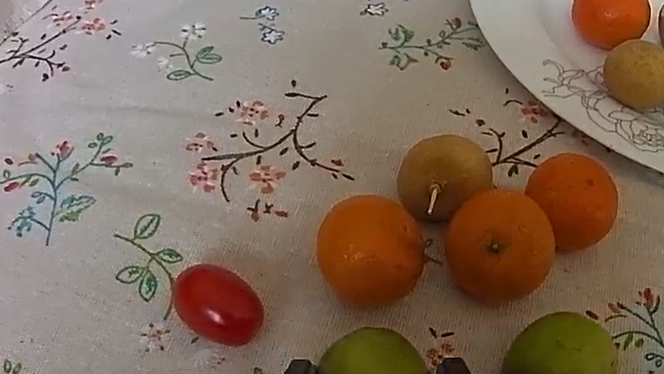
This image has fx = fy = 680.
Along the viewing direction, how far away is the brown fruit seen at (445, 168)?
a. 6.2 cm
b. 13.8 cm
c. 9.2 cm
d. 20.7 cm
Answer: d. 20.7 cm
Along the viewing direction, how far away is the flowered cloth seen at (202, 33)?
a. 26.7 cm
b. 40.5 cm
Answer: a. 26.7 cm
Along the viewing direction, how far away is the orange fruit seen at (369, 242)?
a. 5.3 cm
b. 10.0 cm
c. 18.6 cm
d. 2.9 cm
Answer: c. 18.6 cm
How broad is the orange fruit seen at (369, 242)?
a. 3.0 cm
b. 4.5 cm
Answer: a. 3.0 cm
